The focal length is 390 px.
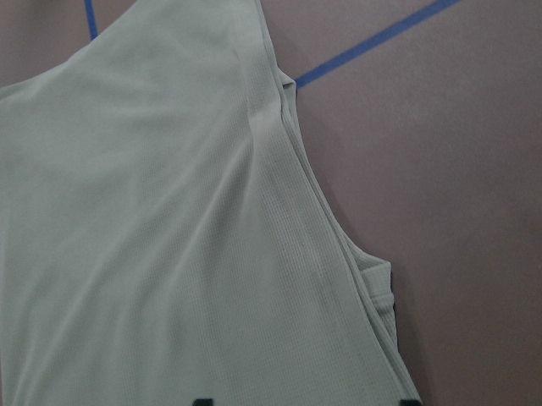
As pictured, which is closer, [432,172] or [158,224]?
[432,172]

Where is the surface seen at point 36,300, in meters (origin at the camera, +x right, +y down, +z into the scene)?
(-0.215, 0.091, 0.358)

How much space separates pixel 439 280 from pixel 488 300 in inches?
1.10

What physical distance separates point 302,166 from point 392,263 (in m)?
0.094

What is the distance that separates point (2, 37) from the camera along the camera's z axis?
510mm

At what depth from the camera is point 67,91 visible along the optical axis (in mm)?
425

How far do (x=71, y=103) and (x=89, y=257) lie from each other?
17.8 centimetres

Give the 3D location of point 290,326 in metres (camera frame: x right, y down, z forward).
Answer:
(0.013, 0.084, 0.264)

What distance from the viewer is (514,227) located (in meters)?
0.231

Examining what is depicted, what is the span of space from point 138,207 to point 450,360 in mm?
261

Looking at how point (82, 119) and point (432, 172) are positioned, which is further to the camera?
point (82, 119)

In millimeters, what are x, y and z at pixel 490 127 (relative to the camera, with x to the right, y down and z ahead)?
(140, -48, 251)

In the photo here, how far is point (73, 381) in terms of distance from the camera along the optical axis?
1.047ft

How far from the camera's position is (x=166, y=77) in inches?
14.65

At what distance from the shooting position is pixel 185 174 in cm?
32.7

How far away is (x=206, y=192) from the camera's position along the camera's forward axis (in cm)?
31.5

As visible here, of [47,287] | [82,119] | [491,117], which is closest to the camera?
[491,117]

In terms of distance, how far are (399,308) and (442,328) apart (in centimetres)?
2.6

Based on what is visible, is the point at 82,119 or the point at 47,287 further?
the point at 82,119

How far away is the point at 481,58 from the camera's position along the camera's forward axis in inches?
10.42

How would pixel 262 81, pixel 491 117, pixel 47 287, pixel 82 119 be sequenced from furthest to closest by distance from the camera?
1. pixel 82 119
2. pixel 47 287
3. pixel 262 81
4. pixel 491 117

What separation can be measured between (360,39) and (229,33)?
4.80 inches

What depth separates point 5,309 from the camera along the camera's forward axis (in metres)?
0.371
